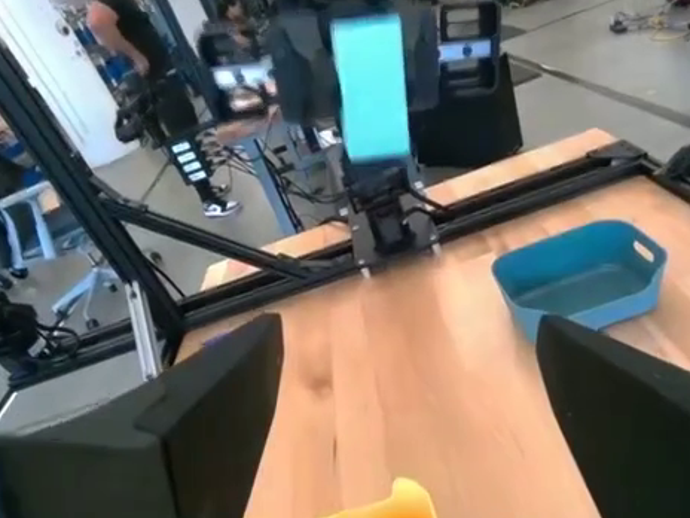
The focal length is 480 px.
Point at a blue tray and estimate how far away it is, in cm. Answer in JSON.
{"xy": [580, 271], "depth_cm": 54.3}
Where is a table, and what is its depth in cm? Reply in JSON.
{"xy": [402, 360], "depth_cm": 52.9}
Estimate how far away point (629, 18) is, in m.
3.90
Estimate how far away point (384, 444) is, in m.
0.45
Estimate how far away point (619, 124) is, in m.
2.58
